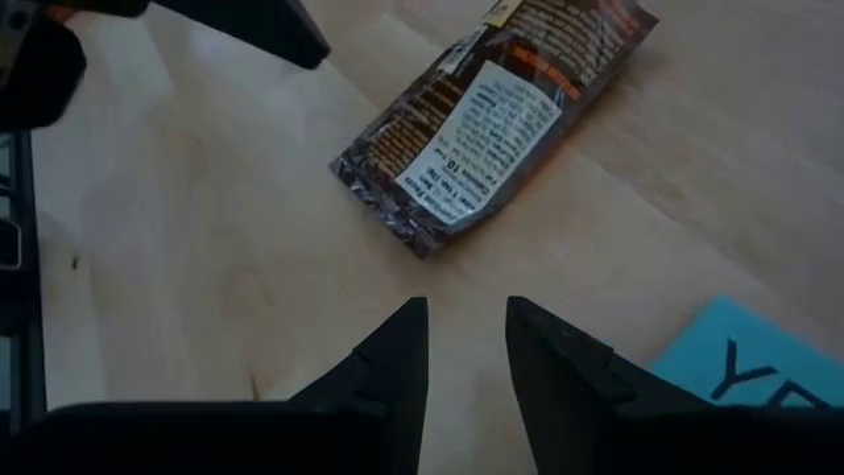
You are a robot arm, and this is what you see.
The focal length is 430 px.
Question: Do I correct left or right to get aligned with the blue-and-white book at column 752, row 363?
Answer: right

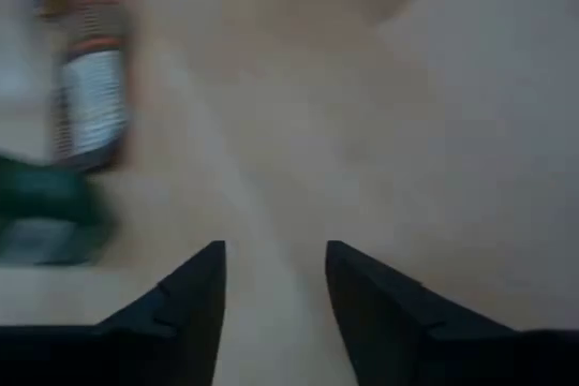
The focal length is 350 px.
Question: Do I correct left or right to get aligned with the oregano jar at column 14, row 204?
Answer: left

